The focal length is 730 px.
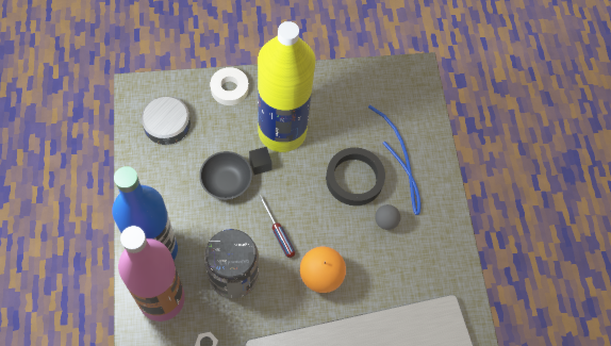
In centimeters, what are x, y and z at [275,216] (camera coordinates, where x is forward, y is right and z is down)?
(126.1, -5.2, 7.5)

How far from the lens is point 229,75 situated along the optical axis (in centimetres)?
135.0

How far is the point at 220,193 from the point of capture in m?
1.267

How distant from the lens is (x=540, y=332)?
1.852 meters

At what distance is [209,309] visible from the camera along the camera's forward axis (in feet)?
3.902

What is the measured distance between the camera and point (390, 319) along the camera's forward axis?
1.188m

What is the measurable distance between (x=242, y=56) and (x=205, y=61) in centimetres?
10.6

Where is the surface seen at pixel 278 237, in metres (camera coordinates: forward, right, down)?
(1.232, -0.046, 0.109)

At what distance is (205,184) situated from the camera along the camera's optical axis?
126.0cm

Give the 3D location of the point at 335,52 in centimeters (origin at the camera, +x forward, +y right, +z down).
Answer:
(215.7, 8.9, -35.3)

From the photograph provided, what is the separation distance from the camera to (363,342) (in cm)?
117.1

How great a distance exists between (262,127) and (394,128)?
24.7 cm

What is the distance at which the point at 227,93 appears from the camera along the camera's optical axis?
52.50 inches

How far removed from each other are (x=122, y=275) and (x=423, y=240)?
51.9 cm

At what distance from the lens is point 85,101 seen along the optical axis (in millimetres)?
2044
